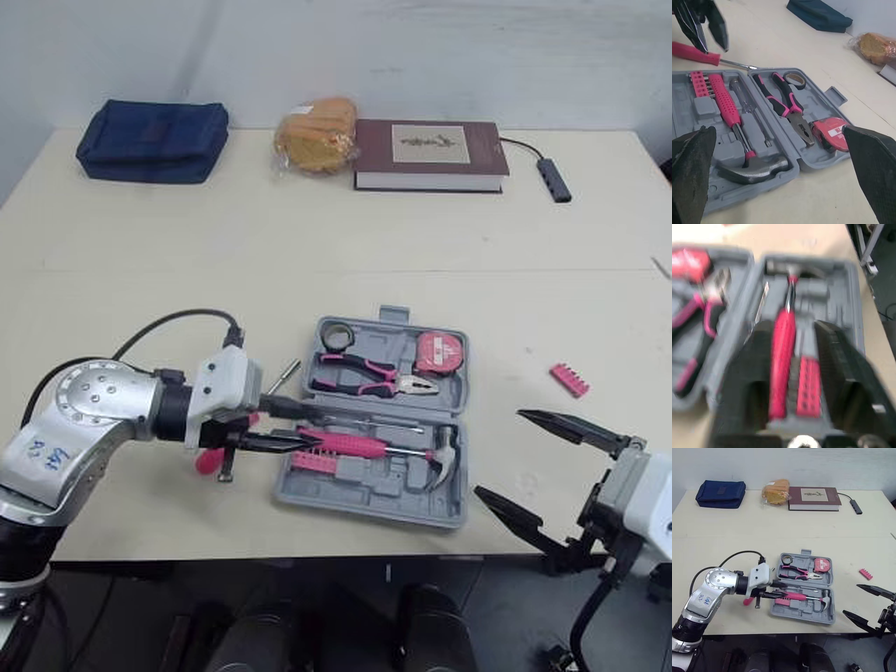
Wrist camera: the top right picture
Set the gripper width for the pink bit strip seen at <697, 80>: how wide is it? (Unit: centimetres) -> 1.7 cm
